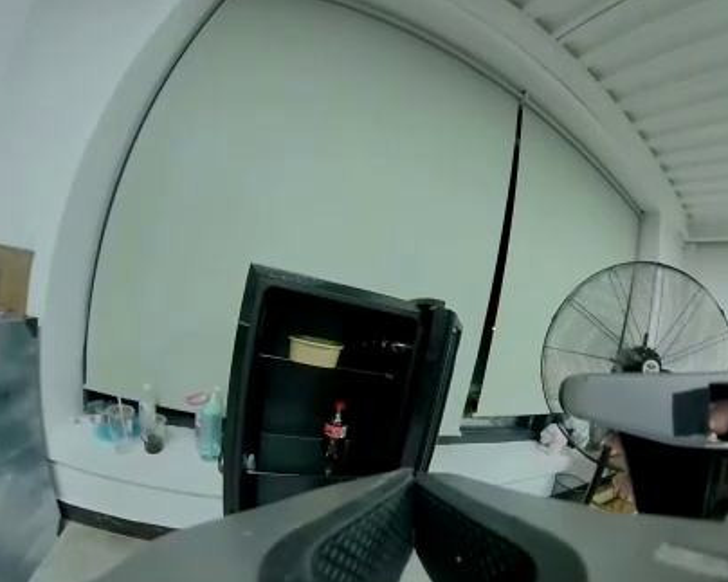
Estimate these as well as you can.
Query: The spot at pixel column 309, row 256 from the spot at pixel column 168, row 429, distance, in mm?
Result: approx. 914 mm
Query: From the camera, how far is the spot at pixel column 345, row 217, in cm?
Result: approx. 111.1 cm
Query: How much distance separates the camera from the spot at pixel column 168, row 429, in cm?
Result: approx. 92.2 cm
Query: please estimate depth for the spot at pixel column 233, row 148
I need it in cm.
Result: approx. 101.2 cm
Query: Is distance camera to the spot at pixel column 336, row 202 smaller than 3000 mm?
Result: yes
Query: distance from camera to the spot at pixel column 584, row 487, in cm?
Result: approx. 121.4 cm
